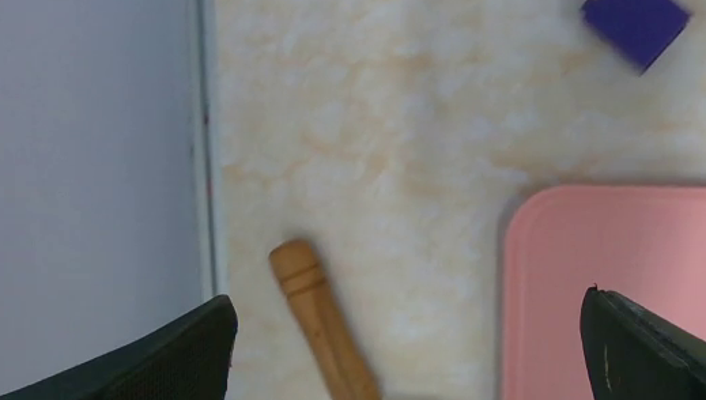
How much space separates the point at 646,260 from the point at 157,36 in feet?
1.128

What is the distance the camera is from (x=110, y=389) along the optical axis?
0.088 meters

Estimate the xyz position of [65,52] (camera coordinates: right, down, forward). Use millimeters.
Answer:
(-169, -87, 371)

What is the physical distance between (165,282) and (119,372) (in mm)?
360

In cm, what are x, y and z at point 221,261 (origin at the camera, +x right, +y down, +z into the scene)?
(-9.3, 4.5, 43.0)

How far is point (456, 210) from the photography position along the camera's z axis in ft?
1.123

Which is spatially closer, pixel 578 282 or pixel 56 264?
pixel 578 282

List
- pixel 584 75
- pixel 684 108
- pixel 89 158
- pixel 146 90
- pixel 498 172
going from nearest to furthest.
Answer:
pixel 684 108
pixel 584 75
pixel 498 172
pixel 89 158
pixel 146 90

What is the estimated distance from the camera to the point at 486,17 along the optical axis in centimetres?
32.7

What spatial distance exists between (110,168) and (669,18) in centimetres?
33.7

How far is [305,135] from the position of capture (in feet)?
1.255

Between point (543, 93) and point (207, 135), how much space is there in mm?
233

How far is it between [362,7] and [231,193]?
15.1 cm

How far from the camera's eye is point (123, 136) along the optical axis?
15.94 inches

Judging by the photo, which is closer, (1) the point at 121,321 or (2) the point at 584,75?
(2) the point at 584,75

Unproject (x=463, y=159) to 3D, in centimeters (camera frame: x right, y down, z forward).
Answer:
(6.4, -2.3, 33.8)

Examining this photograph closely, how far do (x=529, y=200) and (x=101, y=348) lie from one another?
0.946 ft

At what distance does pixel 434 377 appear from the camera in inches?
13.99

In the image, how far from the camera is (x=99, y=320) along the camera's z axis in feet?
1.295

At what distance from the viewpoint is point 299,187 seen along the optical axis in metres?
0.387

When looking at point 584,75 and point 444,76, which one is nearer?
point 584,75

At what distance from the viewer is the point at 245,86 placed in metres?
0.399

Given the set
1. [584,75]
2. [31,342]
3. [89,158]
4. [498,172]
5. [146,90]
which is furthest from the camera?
[146,90]
